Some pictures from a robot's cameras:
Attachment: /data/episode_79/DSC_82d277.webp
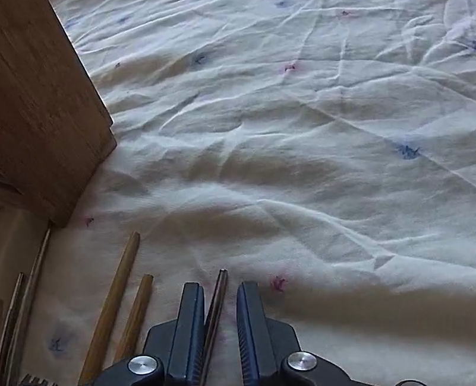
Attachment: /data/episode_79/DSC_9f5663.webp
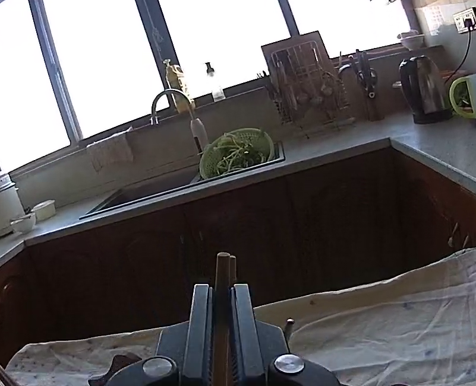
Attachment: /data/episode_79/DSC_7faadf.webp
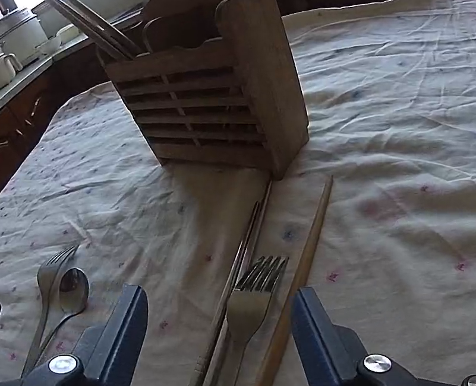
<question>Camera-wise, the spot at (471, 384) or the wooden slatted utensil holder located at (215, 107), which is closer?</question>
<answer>spot at (471, 384)</answer>
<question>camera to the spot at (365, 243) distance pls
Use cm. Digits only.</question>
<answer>20.8</answer>
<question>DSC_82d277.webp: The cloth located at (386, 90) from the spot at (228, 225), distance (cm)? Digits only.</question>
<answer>10.3</answer>
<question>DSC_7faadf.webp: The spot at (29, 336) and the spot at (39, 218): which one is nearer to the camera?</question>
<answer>spot at (29, 336)</answer>
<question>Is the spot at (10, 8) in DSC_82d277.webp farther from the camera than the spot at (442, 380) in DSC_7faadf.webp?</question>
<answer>no</answer>
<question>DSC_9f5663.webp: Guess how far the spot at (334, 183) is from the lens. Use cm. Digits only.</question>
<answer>114.5</answer>
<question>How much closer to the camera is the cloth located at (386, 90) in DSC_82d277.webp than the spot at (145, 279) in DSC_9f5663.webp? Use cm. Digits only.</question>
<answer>113.3</answer>
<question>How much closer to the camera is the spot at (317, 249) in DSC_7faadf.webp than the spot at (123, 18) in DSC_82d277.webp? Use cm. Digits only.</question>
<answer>7.2</answer>
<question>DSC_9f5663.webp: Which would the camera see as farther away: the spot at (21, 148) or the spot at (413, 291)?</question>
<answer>spot at (21, 148)</answer>
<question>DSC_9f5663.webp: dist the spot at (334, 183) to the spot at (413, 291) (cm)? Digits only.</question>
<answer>74.7</answer>
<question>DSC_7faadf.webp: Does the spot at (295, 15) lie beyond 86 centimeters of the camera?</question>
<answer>no</answer>
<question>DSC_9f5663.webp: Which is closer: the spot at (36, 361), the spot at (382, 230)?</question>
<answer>spot at (36, 361)</answer>
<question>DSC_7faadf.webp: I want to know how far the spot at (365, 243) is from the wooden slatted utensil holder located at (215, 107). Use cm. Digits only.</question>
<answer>14.6</answer>
